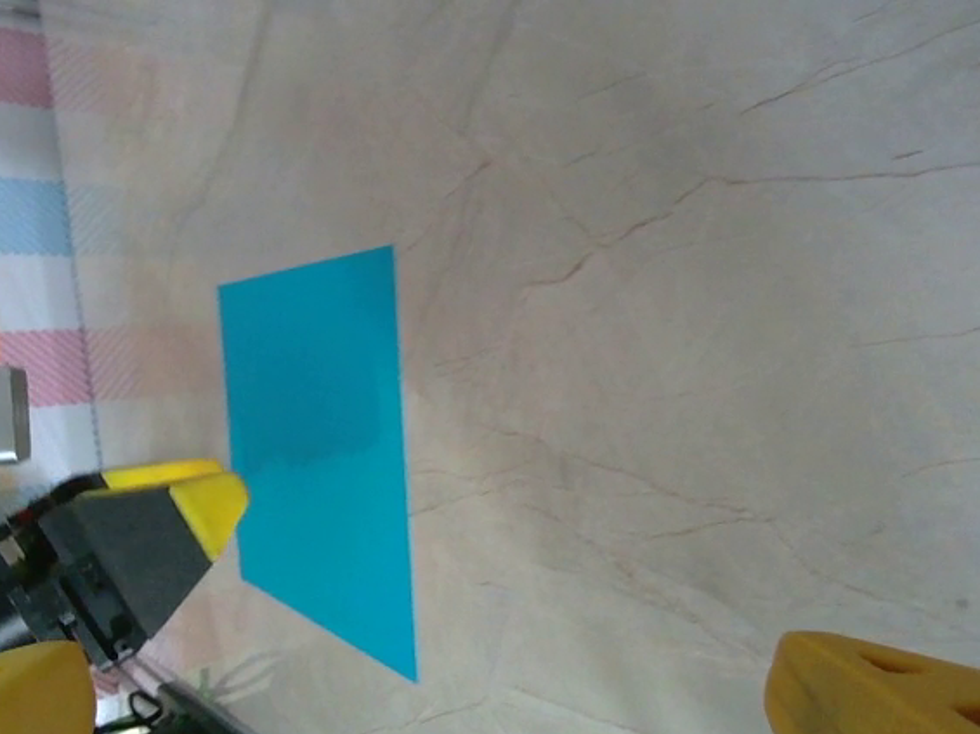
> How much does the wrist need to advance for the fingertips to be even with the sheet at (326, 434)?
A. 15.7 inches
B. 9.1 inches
B
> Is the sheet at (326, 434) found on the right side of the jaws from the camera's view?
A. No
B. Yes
A
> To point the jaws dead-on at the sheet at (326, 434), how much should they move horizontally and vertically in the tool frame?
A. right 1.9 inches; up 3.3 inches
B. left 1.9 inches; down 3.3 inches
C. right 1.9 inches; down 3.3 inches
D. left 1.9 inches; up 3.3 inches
B
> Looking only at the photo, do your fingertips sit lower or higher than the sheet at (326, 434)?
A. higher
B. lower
B
